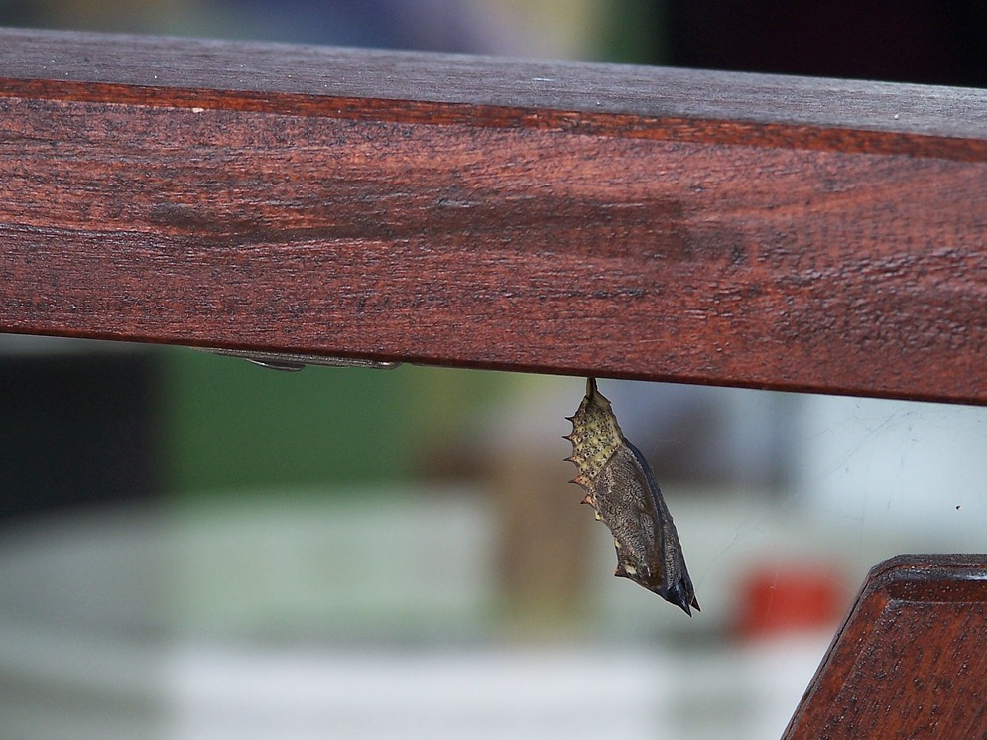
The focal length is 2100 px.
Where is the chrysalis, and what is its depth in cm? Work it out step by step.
Location: (629, 502)
Opposite edges: (588, 380), (690, 613)
Size in the image = √((690 − 588)² + (613 − 380)²) = 254 px
Real size ≈ 2.8 cm
Depth = focal length × real size / size in the image = 2100 × 2.8 / 254 = 23.1 cm
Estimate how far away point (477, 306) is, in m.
0.20
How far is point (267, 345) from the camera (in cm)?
20.3
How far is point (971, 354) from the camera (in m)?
0.20
